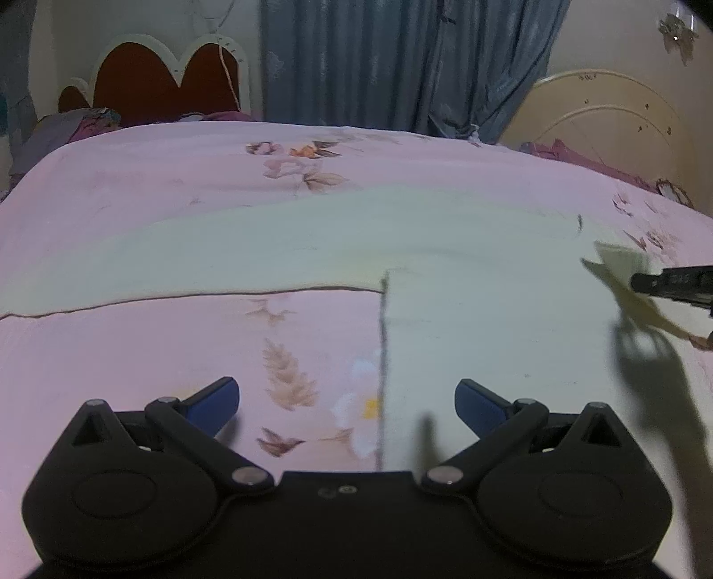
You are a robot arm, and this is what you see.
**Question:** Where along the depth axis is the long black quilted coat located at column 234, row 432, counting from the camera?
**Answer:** I can't answer that: there isn't a long black quilted coat in the photo.

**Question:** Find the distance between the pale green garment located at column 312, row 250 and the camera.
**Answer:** About 0.272 m.

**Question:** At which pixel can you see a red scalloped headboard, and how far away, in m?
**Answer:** column 165, row 80, 1.211 m

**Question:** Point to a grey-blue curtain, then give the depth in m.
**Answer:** column 401, row 67, 1.186 m

